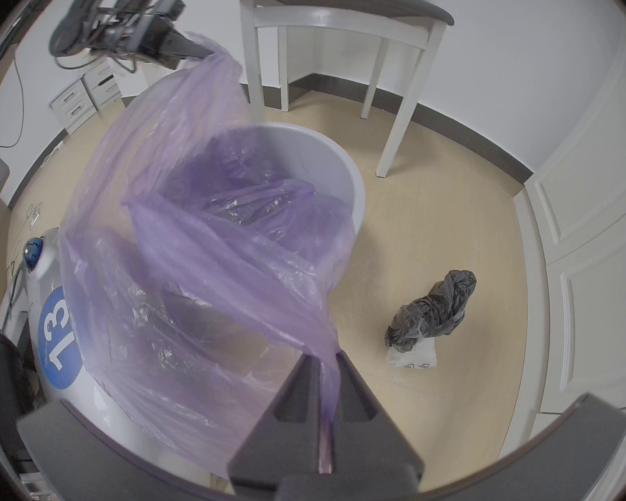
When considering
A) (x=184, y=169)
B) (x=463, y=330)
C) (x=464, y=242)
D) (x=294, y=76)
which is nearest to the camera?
(x=184, y=169)

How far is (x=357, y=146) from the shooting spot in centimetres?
58.2

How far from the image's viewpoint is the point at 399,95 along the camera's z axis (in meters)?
0.647

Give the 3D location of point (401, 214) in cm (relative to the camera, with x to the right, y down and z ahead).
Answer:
(23.1, -9.5, 46.2)

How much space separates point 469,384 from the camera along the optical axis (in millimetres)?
280

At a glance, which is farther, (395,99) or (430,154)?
(395,99)

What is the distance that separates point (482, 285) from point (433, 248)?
6.86 inches

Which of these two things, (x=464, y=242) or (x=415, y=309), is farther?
(x=464, y=242)

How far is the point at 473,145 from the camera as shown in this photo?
63.7 cm

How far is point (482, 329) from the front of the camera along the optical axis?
33.2cm

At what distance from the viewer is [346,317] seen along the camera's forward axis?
34.8 centimetres

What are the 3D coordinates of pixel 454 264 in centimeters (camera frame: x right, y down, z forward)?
(35.5, 3.4, 40.5)

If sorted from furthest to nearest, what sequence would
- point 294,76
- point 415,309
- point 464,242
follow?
point 294,76 > point 464,242 > point 415,309

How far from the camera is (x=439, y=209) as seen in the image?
48.0 centimetres

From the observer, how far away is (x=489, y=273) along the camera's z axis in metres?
0.396

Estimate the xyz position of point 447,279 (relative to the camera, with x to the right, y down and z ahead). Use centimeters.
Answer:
(18.5, 4.1, 22.6)

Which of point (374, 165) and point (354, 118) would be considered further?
point (354, 118)

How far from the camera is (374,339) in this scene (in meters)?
0.330

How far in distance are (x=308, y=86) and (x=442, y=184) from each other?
76.0cm

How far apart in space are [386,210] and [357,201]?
33.9cm

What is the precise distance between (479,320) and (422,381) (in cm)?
21.3

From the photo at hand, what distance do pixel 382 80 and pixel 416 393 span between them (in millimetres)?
1083

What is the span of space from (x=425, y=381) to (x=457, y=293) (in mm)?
212
